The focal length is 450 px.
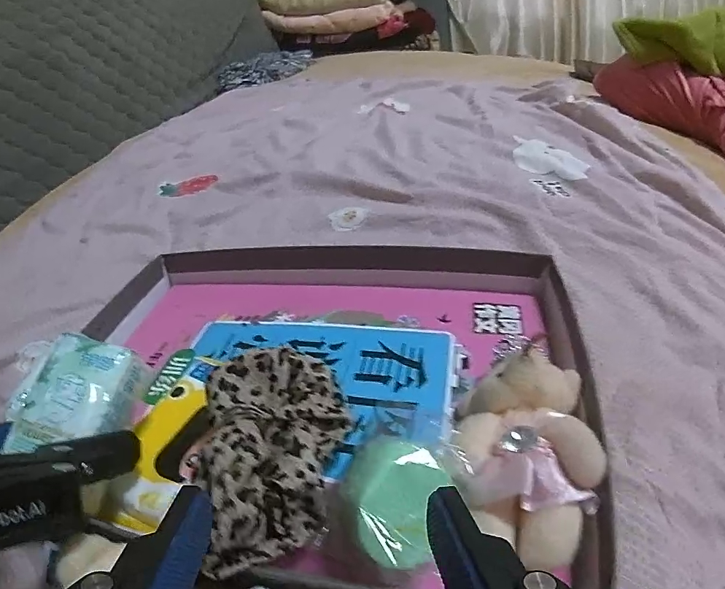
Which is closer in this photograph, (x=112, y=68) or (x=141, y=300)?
(x=141, y=300)

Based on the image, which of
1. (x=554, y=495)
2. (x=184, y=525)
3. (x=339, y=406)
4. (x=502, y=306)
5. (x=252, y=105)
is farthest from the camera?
(x=252, y=105)

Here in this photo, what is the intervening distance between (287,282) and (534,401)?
0.690 ft

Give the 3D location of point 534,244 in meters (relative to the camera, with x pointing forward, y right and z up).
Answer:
(0.340, 0.137, 0.043)

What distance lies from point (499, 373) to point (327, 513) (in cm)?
10.0

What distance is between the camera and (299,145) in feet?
1.868

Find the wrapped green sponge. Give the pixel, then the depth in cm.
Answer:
(392,498), 14.0 cm

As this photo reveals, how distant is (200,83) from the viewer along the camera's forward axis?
114.1cm

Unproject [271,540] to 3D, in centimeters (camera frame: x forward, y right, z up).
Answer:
(13.1, -3.0, -8.1)

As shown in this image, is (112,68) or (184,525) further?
(112,68)

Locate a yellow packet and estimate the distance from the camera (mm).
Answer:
[170,433], 201 mm

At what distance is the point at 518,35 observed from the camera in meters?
2.258

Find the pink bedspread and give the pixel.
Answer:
(695, 330)

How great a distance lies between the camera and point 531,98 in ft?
2.518

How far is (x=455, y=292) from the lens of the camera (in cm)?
30.9

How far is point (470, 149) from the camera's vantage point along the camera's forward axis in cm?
52.1

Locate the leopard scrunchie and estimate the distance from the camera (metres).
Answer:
(268, 455), 0.145 metres

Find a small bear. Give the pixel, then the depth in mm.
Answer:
[531,455], 157 mm

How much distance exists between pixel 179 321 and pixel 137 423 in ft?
0.382

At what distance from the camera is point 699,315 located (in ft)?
0.870

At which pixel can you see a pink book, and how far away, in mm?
[381, 309], 302 mm

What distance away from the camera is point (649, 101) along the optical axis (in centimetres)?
74.3

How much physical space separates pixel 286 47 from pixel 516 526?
1.930 meters
